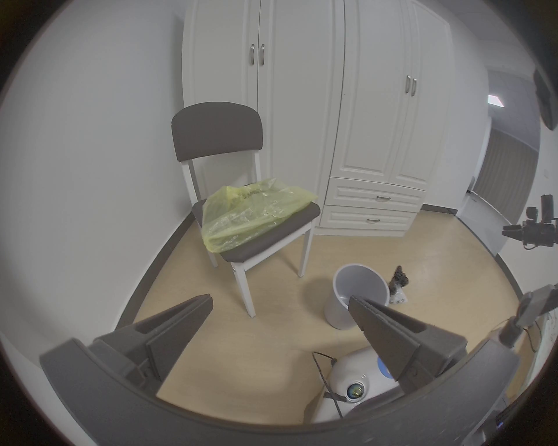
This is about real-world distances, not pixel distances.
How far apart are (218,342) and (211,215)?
54.2 cm

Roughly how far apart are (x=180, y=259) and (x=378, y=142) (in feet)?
4.491

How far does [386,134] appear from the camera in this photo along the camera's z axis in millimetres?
634

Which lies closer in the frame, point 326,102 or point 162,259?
point 326,102

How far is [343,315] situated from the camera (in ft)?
1.543

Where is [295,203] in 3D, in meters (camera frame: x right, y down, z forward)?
(0.052, -0.066, 0.478)

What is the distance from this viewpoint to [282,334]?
55.2 centimetres

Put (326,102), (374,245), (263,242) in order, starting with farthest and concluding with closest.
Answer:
1. (374,245)
2. (326,102)
3. (263,242)

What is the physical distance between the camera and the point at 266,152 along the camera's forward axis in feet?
2.445

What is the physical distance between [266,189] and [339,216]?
630 millimetres

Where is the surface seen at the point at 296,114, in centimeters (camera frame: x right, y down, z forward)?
(8.1, -52.6, 62.4)

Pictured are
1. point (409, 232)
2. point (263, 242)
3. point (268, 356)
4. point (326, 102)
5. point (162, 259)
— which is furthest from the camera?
point (409, 232)

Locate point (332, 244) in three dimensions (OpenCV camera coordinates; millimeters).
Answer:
(370, 142, 1016)

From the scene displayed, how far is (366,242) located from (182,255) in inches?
50.96

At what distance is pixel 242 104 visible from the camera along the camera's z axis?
0.597 meters

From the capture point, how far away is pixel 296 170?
800 millimetres

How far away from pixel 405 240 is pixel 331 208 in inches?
30.52

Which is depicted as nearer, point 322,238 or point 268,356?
point 268,356

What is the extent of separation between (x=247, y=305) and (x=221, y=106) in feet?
2.527

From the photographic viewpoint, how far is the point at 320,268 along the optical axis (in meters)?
0.844

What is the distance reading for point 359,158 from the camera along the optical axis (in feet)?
2.414

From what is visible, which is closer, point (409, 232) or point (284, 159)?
point (284, 159)

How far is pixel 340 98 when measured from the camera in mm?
560
